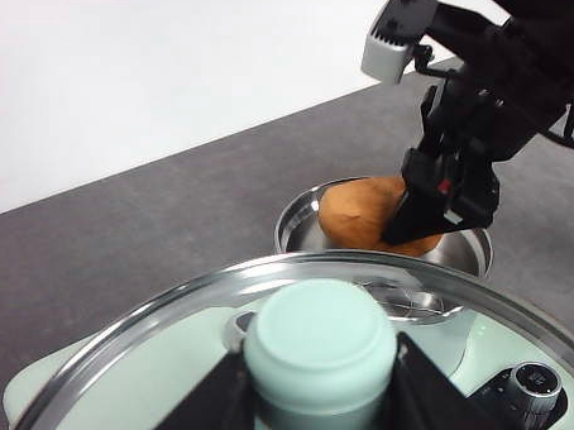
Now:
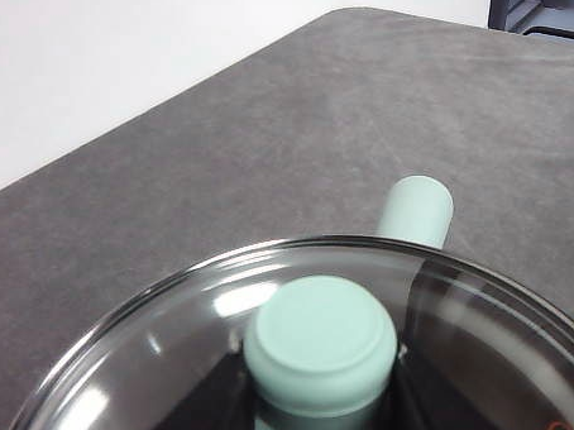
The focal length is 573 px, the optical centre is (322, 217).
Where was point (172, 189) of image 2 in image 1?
[324, 156]
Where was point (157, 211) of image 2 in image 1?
[313, 167]
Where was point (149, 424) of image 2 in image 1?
moved
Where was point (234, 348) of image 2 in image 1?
moved
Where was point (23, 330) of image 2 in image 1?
[237, 211]
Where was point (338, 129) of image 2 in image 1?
hidden
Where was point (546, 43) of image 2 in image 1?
out of view
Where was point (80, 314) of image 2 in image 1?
[267, 210]
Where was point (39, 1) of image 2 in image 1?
[273, 30]
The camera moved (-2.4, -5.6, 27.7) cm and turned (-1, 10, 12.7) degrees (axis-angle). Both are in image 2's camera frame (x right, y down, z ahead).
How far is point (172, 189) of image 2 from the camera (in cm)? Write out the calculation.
Same point in image 1: (324, 156)
Lens distortion: small
With the camera's turn undone = (324, 156) rotated by (1, -10, -12.7) degrees = (209, 157)
Shift in x = 209 - 172 = 37 px
Pixels from centre = 209 - 322 = -113 px
Depth = (focal length * move right - pixels from centre * move ahead) / shift = (573 * (-2.4) - (-113) * 27.7) / 37 = (-1375.2 - (-3130.1)) / 37 = 1754.9 / 37 = 47.4 cm
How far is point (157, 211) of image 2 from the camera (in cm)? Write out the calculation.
Same point in image 1: (313, 167)
Lens distortion: small
With the camera's turn undone = (313, 167) rotated by (1, -10, -12.7) degrees = (200, 170)
Shift in x = 200 - 157 = 43 px
Pixels from centre = 200 - 322 = -122 px
Depth = (focal length * move right - pixels from centre * move ahead) / shift = (573 * (-2.4) - (-122) * 27.7) / 43 = (-1375.2 - (-3379.4)) / 43 = 2004.2 / 43 = 46.6 cm
